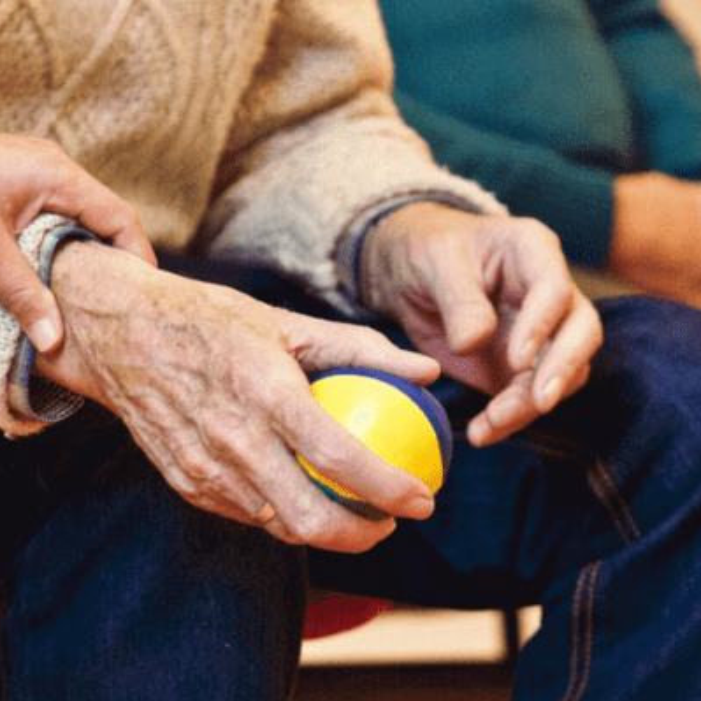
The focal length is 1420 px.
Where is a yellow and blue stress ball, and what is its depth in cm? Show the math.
Location: (385, 427)
Endpoints: (320, 375), (441, 478)
Size in the image = sqrt((441 - 320)**2 + (478 - 375)**2) = 159 px
Physical size ~ 6.3 cm
Distance = focal length * physical size / size in the image = 1420 * 6.3 / 159 = 56.3 cm
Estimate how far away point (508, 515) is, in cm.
68.9
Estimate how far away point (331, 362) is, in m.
0.57
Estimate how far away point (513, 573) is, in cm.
69.4
